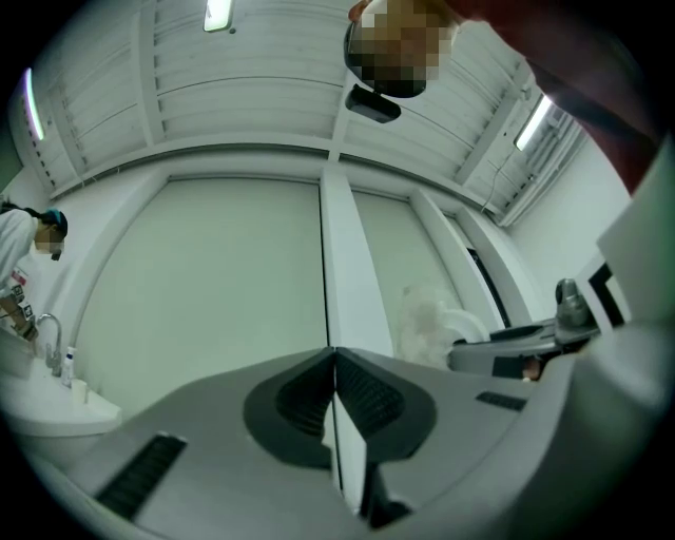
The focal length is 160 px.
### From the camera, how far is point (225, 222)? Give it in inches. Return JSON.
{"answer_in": 37.7}

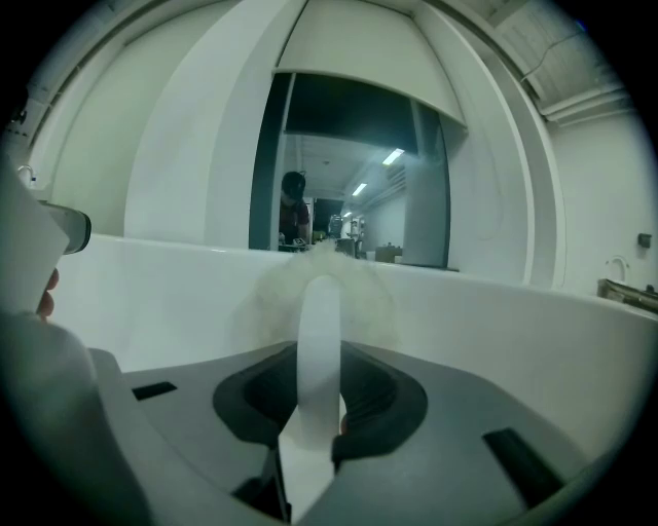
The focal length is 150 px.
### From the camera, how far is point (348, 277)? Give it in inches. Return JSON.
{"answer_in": 5.1}

